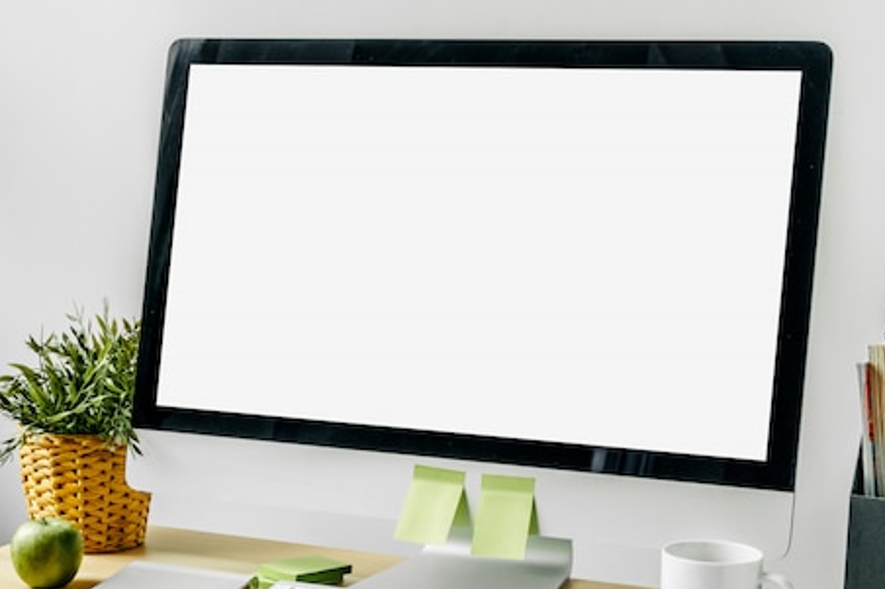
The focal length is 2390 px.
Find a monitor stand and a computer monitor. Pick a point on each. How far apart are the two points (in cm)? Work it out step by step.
Monitor stand: pixel (480, 576), depth: about 209.3 cm
Computer monitor: pixel (494, 257), depth: about 201.7 cm
Offset across the image: about 27.5 cm
Depth offset = 209.3 - 201.7 = 7.6 cm
Straight-line distance = sqrt(offset across the image^2 + depth offset^2) = sqrt(27.5^2 + 7.6^2) = 28.5 cm
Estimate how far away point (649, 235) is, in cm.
196.7
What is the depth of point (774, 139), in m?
1.925
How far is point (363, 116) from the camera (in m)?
2.067
